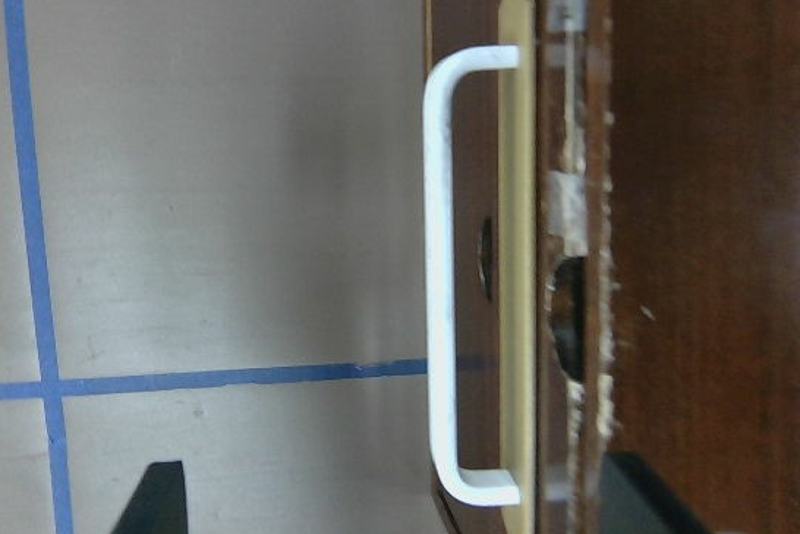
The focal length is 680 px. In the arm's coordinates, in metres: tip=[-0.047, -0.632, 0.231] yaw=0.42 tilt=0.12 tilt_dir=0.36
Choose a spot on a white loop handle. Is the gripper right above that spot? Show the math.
White loop handle: pixel (482, 489)
Where the gripper would land: (310, 278)
Offset right in the image ≈ 0.051 m
Offset up in the image ≈ -0.051 m
Image right, in the arm's axes = (cos(yaw), sin(yaw)) = (cos(0.42), sin(0.42)) = (0.913, 0.408)
Image up, in the arm's axes = (-sin(yaw), cos(yaw)) = (-0.408, 0.913)
Move = offset right * image right + offset up * image up = 0.051 * (0.913, 0.408) + (-0.051) * (-0.408, 0.913) = (0.067, -0.026) m
Goal = tip + move = (-0.047, -0.632) + (0.067, -0.026) = (0.020, -0.658) m
Length of the move = sqrt(0.067^2 + (-0.026)^2) = 0.072 m
Lined up (within 0.02 m)? 0.072 >= 0.02, so no
